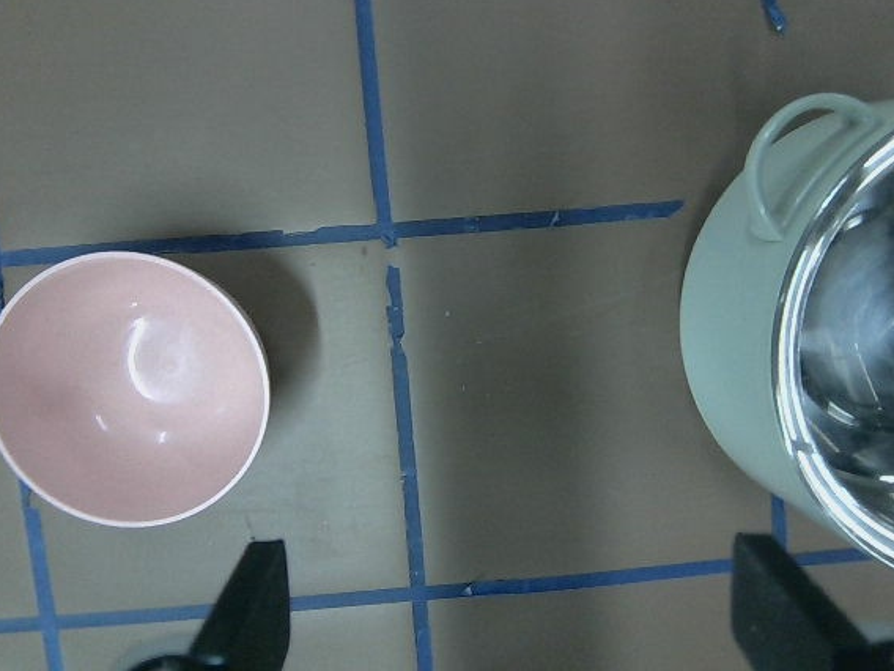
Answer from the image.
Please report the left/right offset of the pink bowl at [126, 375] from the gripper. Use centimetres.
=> left: 20.9cm
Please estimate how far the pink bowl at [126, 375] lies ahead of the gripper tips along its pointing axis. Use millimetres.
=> 284mm
